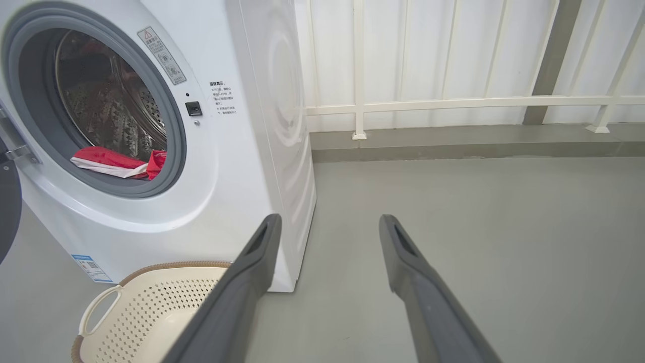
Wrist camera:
(1) the camera and the white railing at (453, 103) more than 50 cm apart? (Y/N)
Solution: Y.
(2) How far does the camera sit from the cream basket at (151, 307) in cm? No need to be exact.
Solution: 55 cm.
(3) Guess how far the white washing machine at (237, 166) is from the lens. Answer in cm. No need to be exact.
Solution: 40 cm.
(4) Report the depth value at point (139, 221). Answer in cm. No need to be exact.
Solution: 53 cm.
